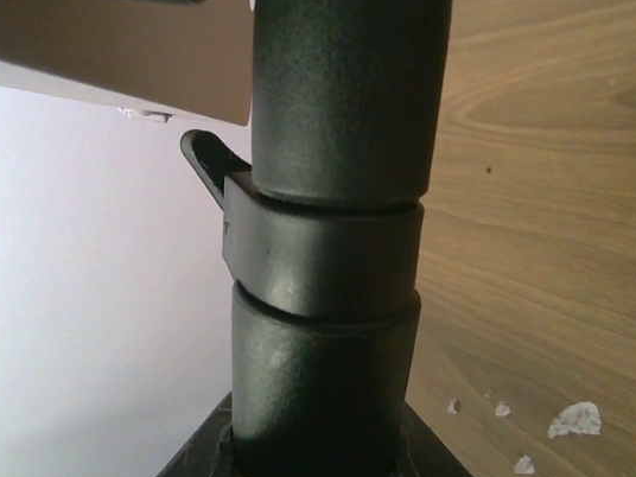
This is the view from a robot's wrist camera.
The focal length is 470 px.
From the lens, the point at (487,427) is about 23.7 centimeters away.
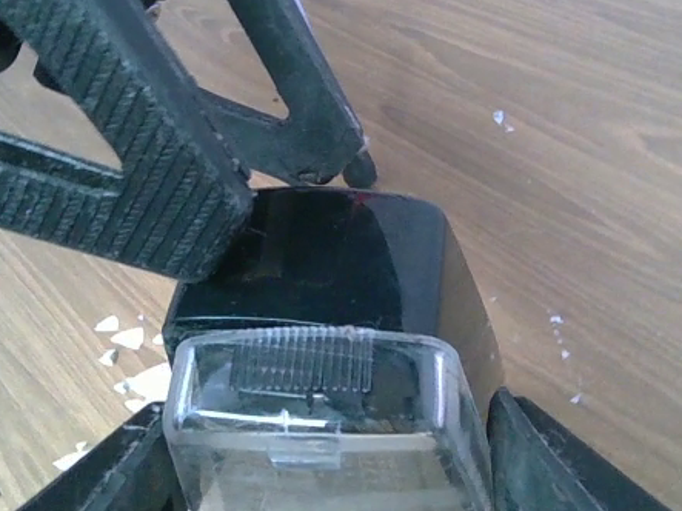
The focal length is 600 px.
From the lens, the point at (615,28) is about 40.2 centimeters away.
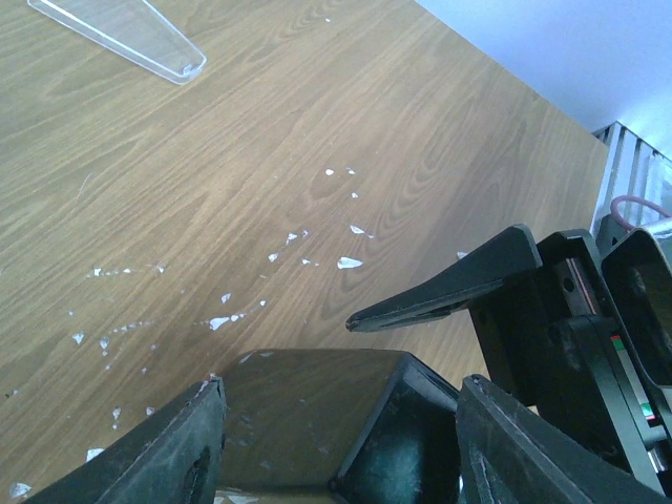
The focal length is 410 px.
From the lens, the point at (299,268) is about 32.4 centimeters away.
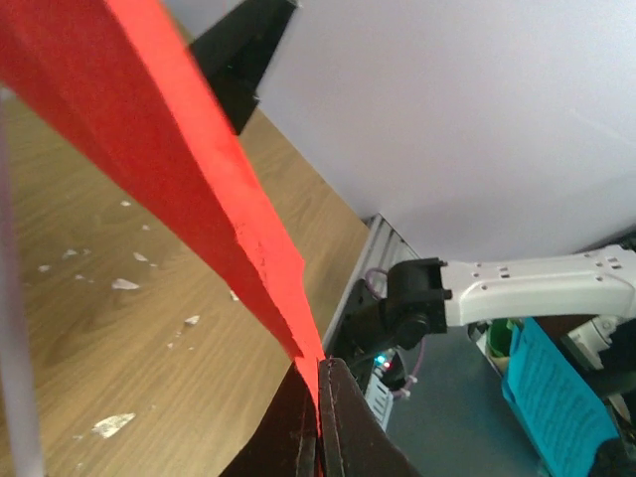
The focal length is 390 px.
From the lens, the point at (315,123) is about 71.4 centimeters away.
